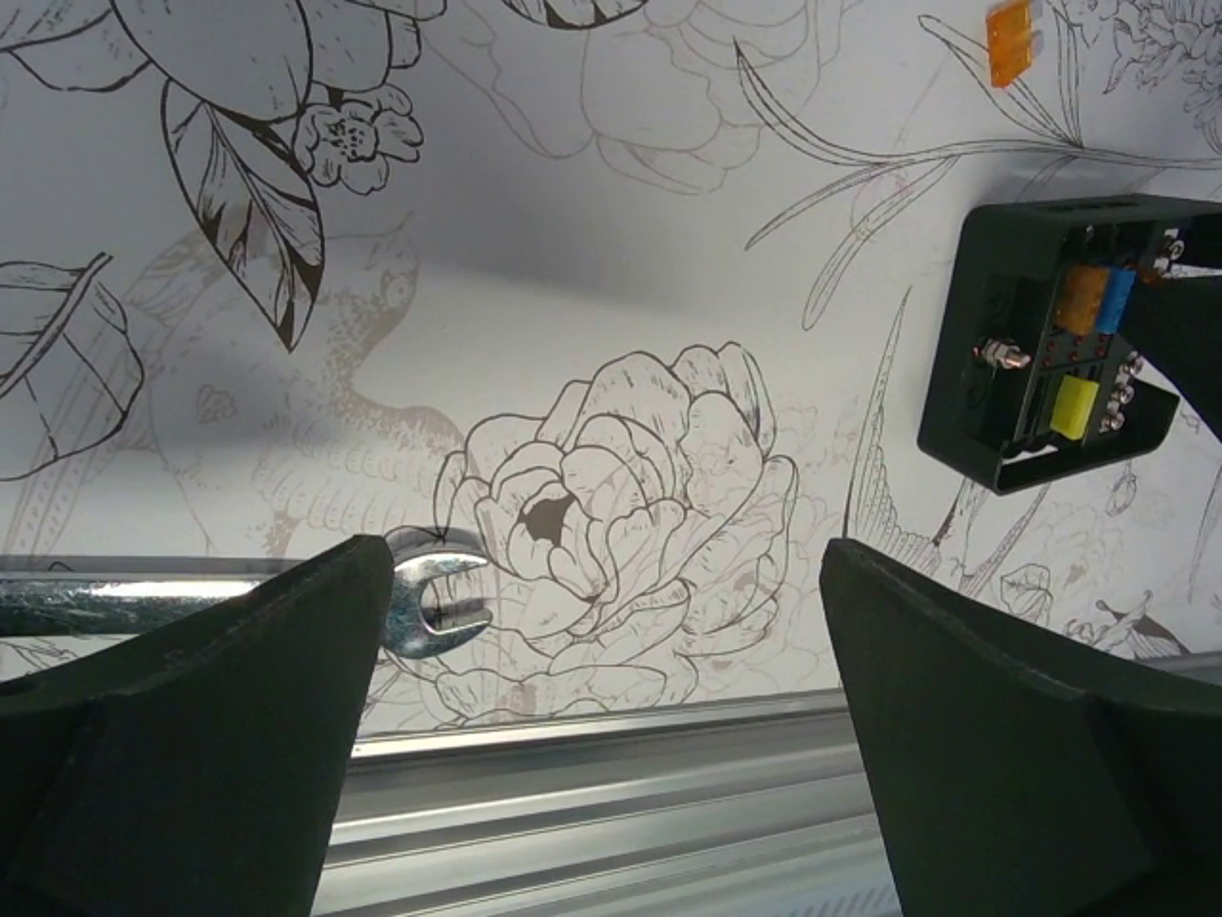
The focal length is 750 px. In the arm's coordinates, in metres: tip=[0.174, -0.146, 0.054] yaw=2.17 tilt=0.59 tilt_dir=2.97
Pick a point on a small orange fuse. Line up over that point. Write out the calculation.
Small orange fuse: at (1012, 39)
Going straight down, the gripper lands at: (501, 449)
Gap right in the image ≈ 0.152 m
Gap up in the image ≈ 0.096 m
Image right, in the arm's axes = (cos(yaw), sin(yaw)) = (cos(2.17), sin(2.17)) = (-0.564, 0.826)
Image up, in the arm's axes = (-sin(yaw), cos(yaw)) = (-0.826, -0.564)
Move = gap right * image right + gap up * image up = 0.152 * (-0.564, 0.826) + 0.096 * (-0.826, -0.564) = (-0.165, 0.071) m
Goal = tip + move = (0.174, -0.146) + (-0.165, 0.071) = (0.009, -0.075) m
Distance to move = sqrt((-0.165)^2 + 0.071^2) = 0.180 m
Lined up before the move (within 0.02 m)? 0.180 >= 0.02, so no
